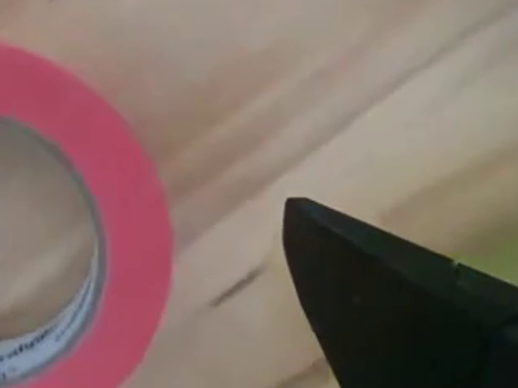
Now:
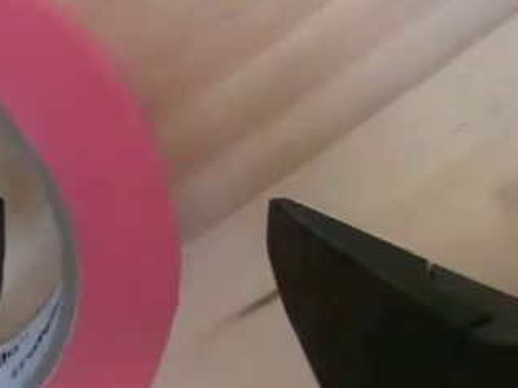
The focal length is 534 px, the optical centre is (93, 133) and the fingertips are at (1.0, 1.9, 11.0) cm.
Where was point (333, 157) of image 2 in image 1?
[275, 189]
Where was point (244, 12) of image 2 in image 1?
[214, 94]
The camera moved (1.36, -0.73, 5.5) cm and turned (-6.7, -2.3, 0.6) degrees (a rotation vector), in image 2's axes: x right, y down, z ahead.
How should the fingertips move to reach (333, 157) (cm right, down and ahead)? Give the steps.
Match in image 1: (275, 189)
Lens distortion: small
Without the rotation = (275, 189) rotated by (6.7, 2.3, -0.6) degrees = (299, 125)
Disparity in x = 299 - 333 = -34 px
Pixels from centre = 299 - 93 = 206 px
Depth = (focal length · move right - pixels from centre · move ahead) / disparity = (534 · 1.36 - 206 · 5.5) / (-34) = (726.24 - 1133) / (-34) = -406.76 / (-34) = 12.0 cm
Right of the camera = (x - centre x) · depth / focal length = (333 - 93) · 12.0 / 534 = 5.4 cm
Down from the camera = (y - centre y) · depth / focal length = (157 - 133) · 12.0 / 534 = 0.5 cm
From the fingertips = (right, down, depth) - fingertips = (5.4, 0.5, 12.0) - (1.0, 1.9, 11.0) = (4.4, -1.4, 1.0) cm
Would the fingertips close on that exact spot? maybe
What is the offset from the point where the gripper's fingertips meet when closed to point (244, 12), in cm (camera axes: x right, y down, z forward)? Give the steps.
Match in image 1: (214, 94)
Lens distortion: small, but there's too little parallax to triangulate reliably
Depth by eye ≈ 10.7 cm
Right of the camera = (x - centre x) · depth / focal length = (244 - 93) · 10.7 / 534 = 3.0 cm
Down from the camera = (y - centre y) · depth / focal length = (12 - 133) · 10.7 / 534 = -2.4 cm
From the fingertips = (right, down, depth) - fingertips = (3.0, -2.4, 10.7) - (1.0, 1.9, 11.0) = (2.0, -4.3, -0.3) cm
Would the fingertips close on that exact spot? no
